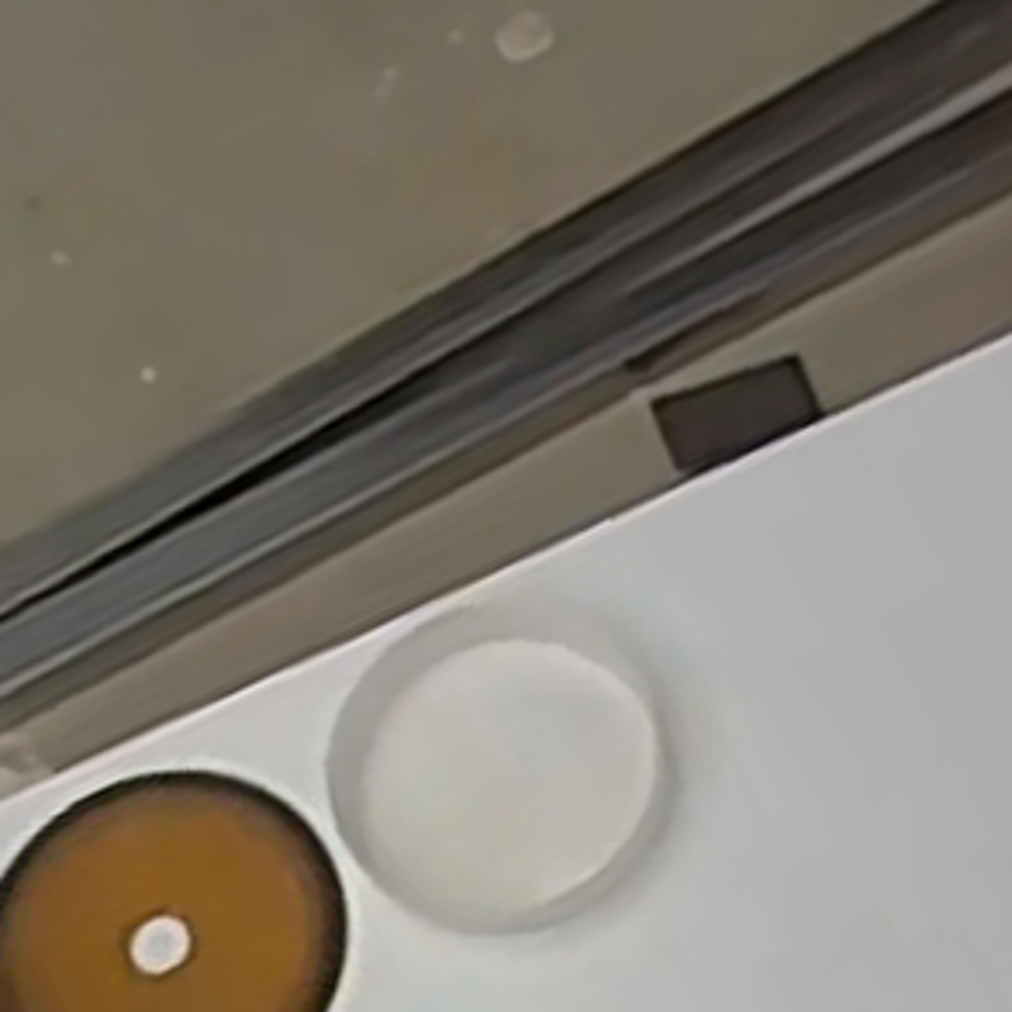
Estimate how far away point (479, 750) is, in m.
0.671
